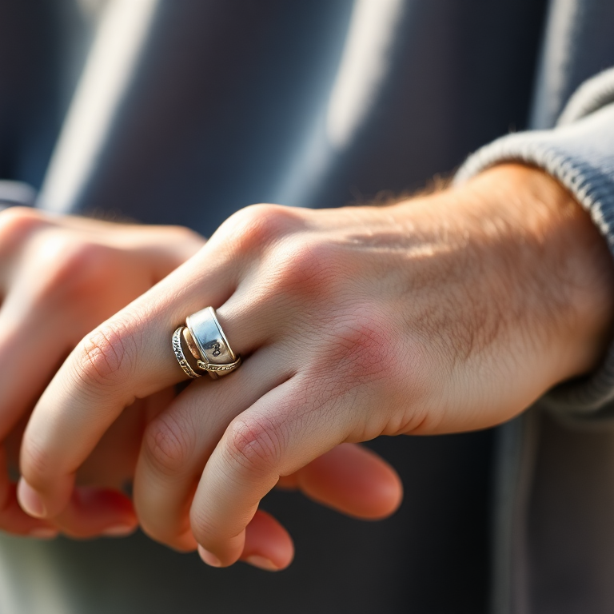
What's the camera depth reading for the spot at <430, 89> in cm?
about 42.1 cm

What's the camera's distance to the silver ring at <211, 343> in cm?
about 29.7 cm

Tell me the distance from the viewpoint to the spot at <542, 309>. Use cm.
about 33.2 cm

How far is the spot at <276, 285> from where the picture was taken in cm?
about 30.0 cm

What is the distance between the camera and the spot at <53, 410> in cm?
about 31.6 cm

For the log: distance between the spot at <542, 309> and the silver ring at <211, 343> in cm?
about 11.5 cm

